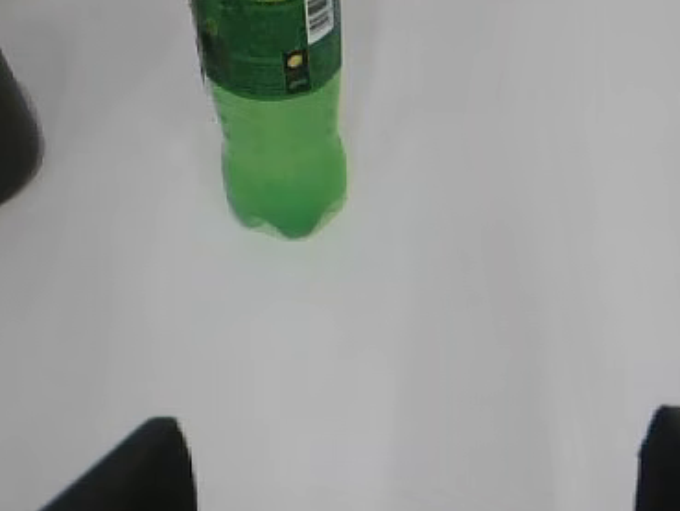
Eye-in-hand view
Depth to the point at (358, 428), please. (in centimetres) 37.9 centimetres
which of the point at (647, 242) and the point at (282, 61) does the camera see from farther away the point at (647, 242)
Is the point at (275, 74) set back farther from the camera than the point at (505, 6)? no
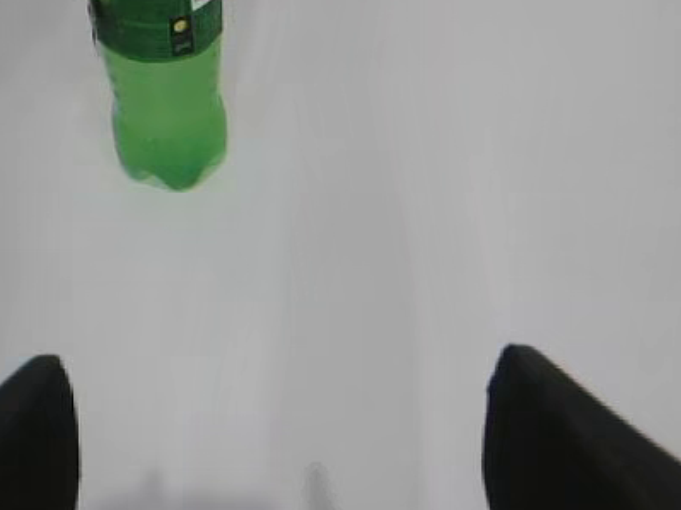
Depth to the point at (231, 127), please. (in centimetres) 46.4 centimetres
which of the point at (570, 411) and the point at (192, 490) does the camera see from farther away the point at (192, 490)
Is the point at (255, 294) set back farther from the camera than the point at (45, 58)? no
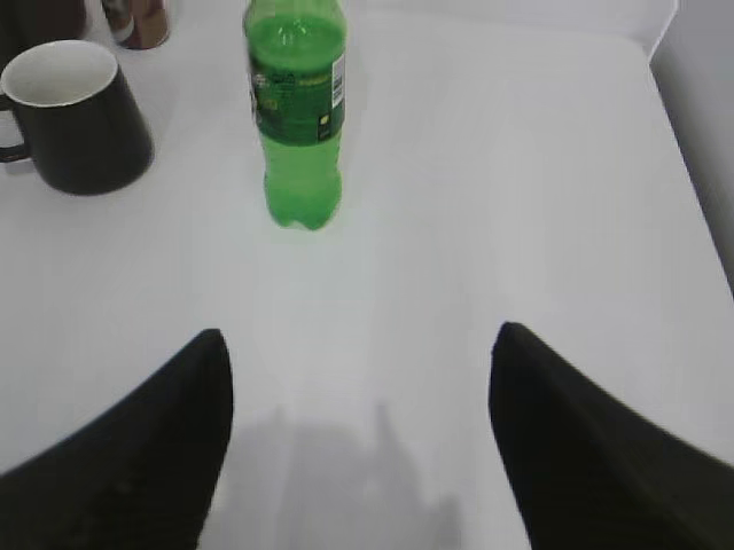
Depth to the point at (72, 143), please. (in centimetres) 40.2 centimetres
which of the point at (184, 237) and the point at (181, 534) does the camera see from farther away the point at (184, 237)
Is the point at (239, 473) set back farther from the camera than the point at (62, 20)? no
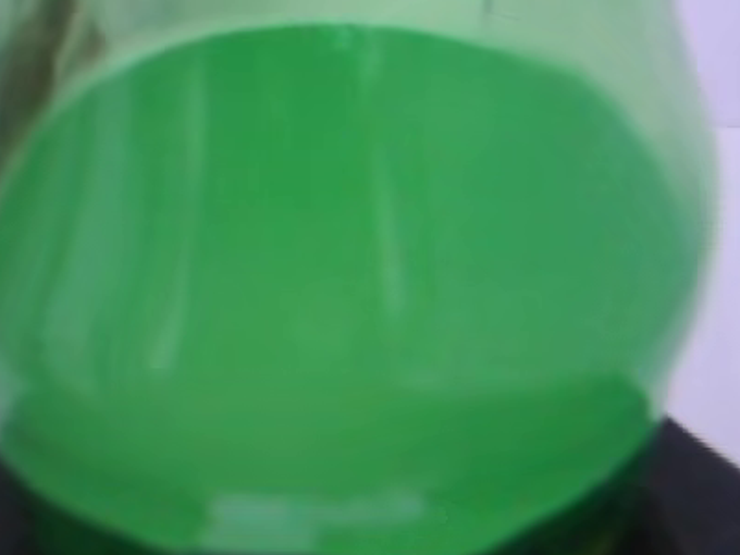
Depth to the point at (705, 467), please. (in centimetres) 8.3 centimetres
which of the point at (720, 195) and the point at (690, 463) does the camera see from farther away the point at (720, 195)
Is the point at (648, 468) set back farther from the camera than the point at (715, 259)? no
